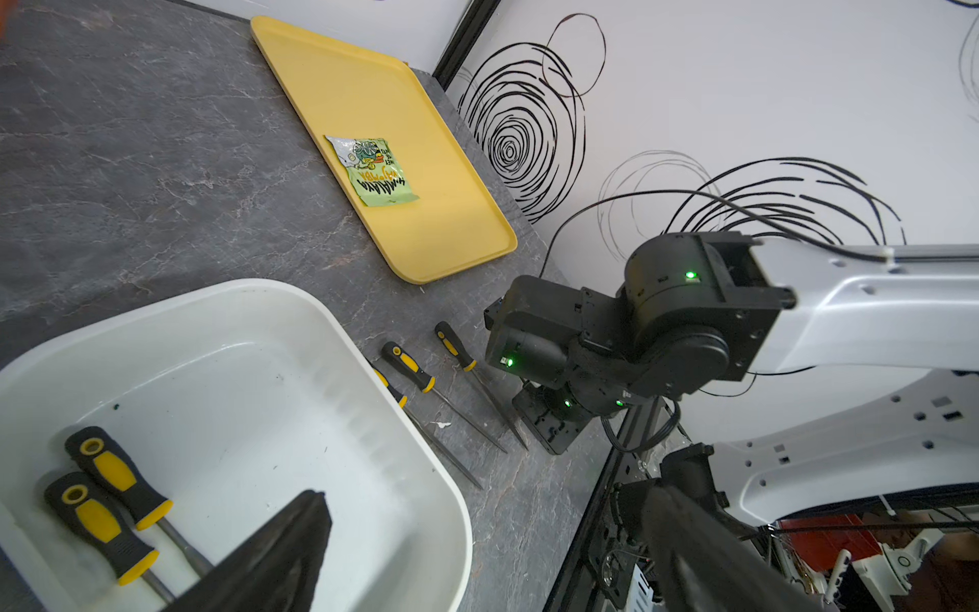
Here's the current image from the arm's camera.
How much more forward travel do the fingers need to be level with the white storage box at (371, 423)? Give it in meters. Digits only. -> 0.141
In this wrist-cam shot, is the white storage box at (371, 423) on the left or the right side of the fingers? -> left
